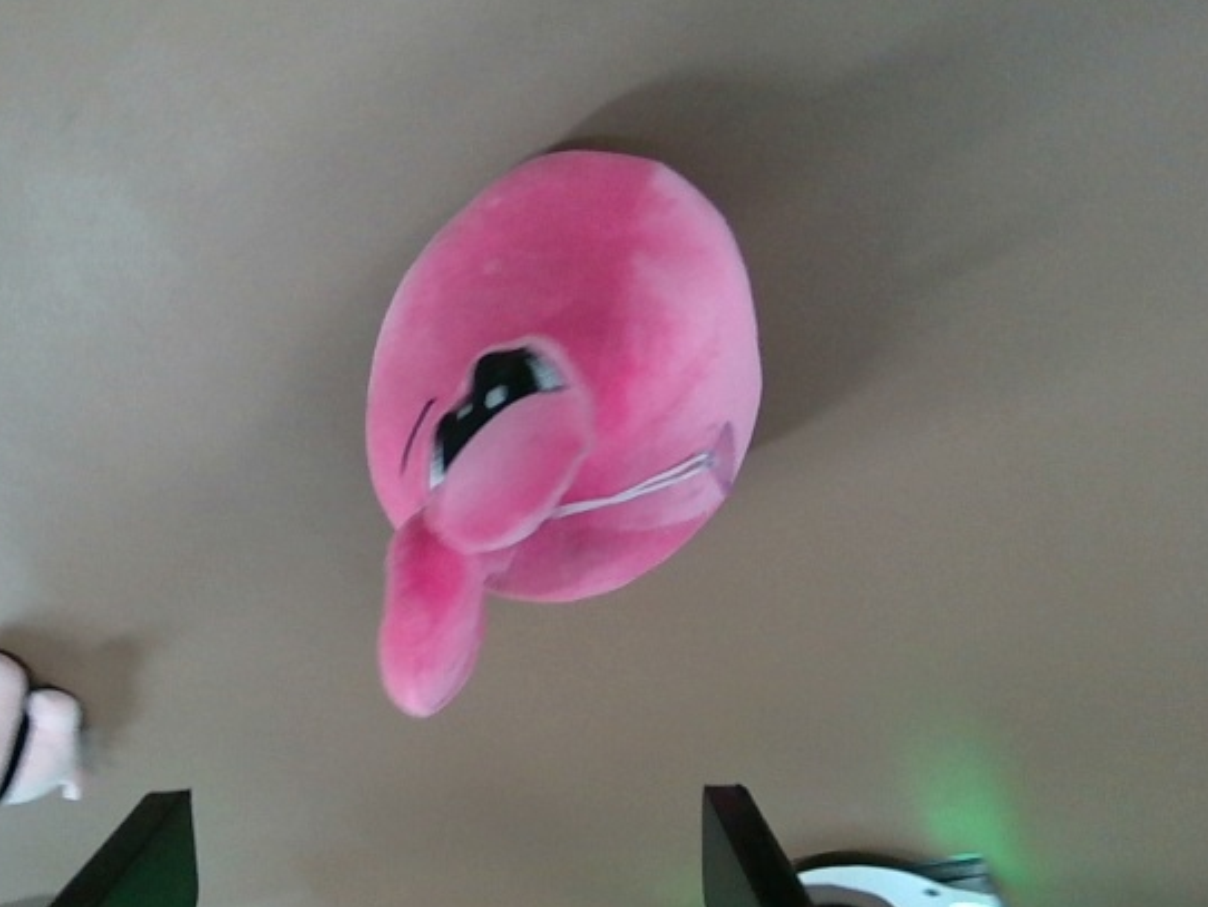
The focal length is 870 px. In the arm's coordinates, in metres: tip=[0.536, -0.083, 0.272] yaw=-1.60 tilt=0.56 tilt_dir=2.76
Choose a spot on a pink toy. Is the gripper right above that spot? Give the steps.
Pink toy: pixel (562, 393)
Spot straight below the gripper: (534, 509)
Gap right in the picture ≈ 0.004 m
Gap up in the picture ≈ 0.026 m
Picture right, in the arm's axes = (cos(yaw), sin(yaw)) = (cos(-1.60), sin(-1.60)) = (-0.029, -1.000)
Picture up, in the arm's axes = (-sin(yaw), cos(yaw)) = (1.000, -0.029)
Move = gap right × picture right + gap up × picture up = 0.004 × (-0.029, -1.000) + 0.026 × (1.000, -0.029) = (0.026, -0.005) m
New position = tip + move = (0.536, -0.083) + (0.026, -0.005) = (0.562, -0.088) m
Distance to move = √(0.026² + (-0.005)²) = 0.026 m
Lined up (within 0.02 m)? 0.026 ≥ 0.02, so no
